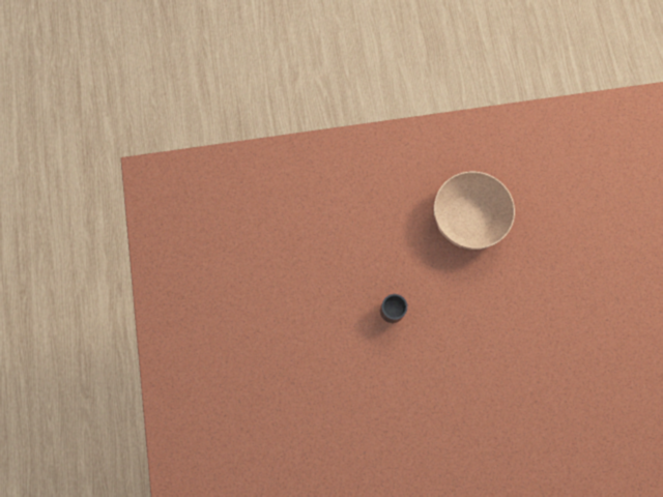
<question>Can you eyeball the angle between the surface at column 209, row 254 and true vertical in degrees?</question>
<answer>approx. 90 deg</answer>
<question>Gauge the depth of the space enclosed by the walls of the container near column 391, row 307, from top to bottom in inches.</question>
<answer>approx. 1.3 in</answer>
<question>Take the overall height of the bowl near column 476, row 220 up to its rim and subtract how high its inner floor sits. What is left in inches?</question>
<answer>approx. 1.6 in</answer>
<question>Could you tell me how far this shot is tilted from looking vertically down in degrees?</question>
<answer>approx. 14 deg</answer>
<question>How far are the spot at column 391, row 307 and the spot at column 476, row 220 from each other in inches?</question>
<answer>approx. 6.9 in</answer>
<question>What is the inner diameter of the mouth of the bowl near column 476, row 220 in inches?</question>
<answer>approx. 4.2 in</answer>
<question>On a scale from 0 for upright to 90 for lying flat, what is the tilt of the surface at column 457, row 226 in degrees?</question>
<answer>approx. 89 deg</answer>
